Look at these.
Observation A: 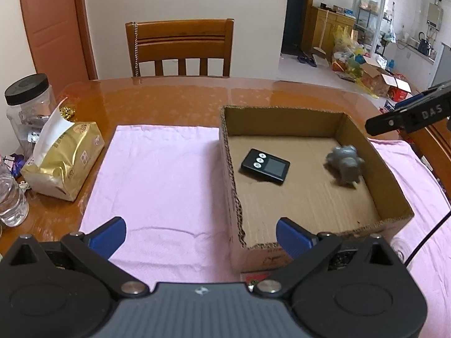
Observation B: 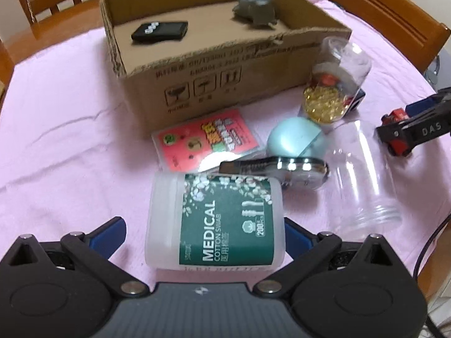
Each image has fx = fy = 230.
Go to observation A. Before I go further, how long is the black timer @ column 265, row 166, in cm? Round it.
7 cm

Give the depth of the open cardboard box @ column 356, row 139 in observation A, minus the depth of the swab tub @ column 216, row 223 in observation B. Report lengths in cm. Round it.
22 cm

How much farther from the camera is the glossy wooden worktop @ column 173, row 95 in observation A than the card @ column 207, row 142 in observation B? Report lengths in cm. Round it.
34 cm

